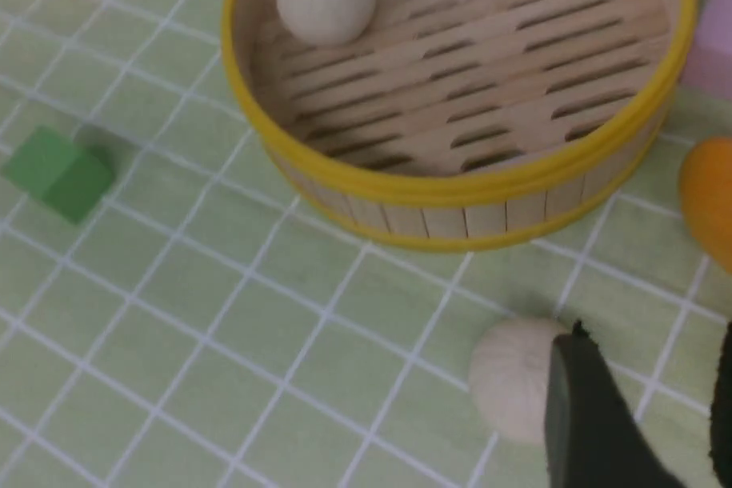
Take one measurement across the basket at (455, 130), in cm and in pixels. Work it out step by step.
Actual size ~ 19.6 cm
Edge pixels: (230, 81), (674, 81)
Apparent size = 674 - 230 = 444 px
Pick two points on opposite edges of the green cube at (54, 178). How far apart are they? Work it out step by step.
Actual size ~ 3.4 cm
Edge pixels: (39, 201), (77, 145)
Apparent size = sqrt((77 - 39)**2 + (201 - 145)**2) = 68 px
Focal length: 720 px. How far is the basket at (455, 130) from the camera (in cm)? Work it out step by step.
Distance = focal length * actual size / apparent size = 720 * 19.6 / 444 = 31.8 cm
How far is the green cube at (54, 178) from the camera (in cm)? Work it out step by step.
Distance = focal length * actual size / apparent size = 720 * 3.4 / 68 = 36.0 cm
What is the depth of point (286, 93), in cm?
37.8
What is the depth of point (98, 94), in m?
0.438
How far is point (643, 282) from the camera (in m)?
0.331
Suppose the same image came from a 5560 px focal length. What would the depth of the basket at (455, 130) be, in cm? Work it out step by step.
Distance = focal length * actual size / apparent size = 5560 * 19.6 / 444 = 245.4 cm
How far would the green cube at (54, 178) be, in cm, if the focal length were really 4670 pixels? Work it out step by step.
Distance = focal length * actual size / apparent size = 4670 * 3.4 / 68 = 233.5 cm
